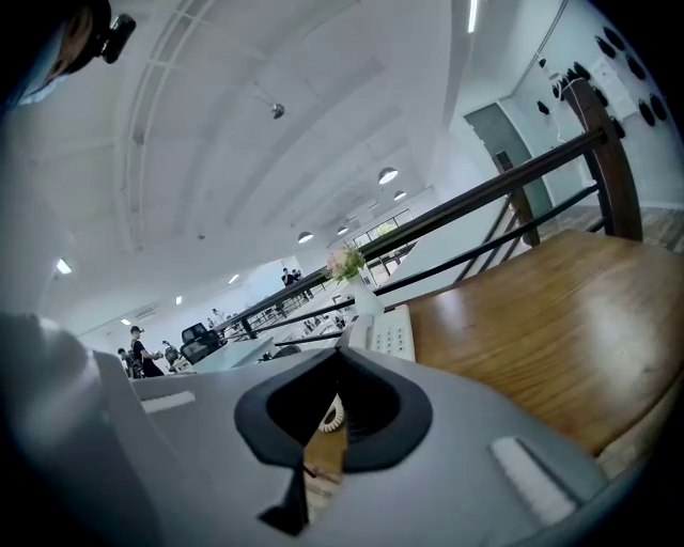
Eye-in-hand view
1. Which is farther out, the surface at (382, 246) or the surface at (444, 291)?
The surface at (382, 246)
